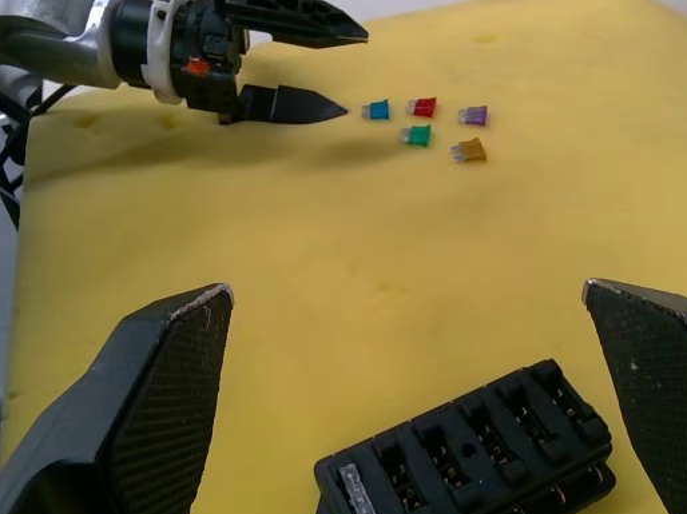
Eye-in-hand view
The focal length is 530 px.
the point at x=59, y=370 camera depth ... 24.0 cm.
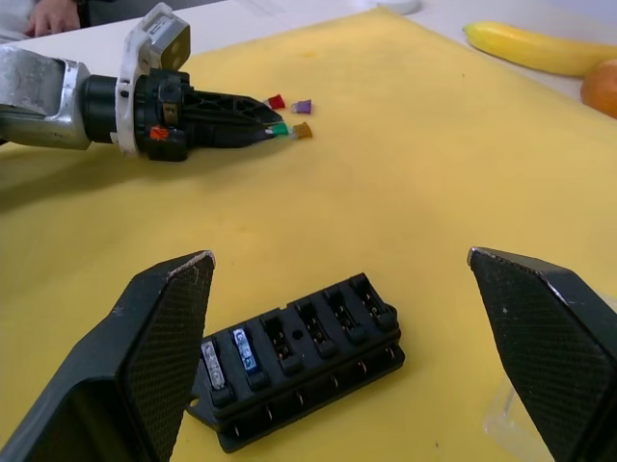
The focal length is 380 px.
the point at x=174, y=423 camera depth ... 7.5 cm.
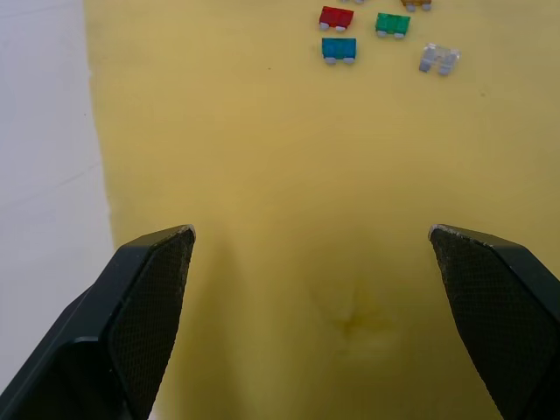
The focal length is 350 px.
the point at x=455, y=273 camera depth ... 8.9 cm.
